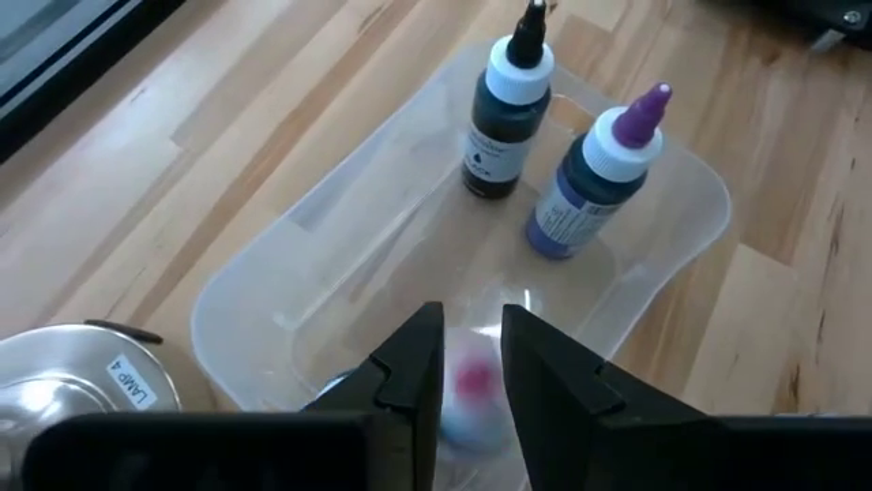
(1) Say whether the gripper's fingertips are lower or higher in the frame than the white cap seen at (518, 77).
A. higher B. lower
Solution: B. lower
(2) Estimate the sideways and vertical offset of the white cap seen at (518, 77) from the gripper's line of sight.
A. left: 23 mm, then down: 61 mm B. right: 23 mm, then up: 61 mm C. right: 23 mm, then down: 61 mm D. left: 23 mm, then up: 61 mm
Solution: B. right: 23 mm, then up: 61 mm
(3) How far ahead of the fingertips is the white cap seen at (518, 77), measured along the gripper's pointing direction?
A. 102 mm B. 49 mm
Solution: A. 102 mm
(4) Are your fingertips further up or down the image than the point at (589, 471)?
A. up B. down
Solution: A. up
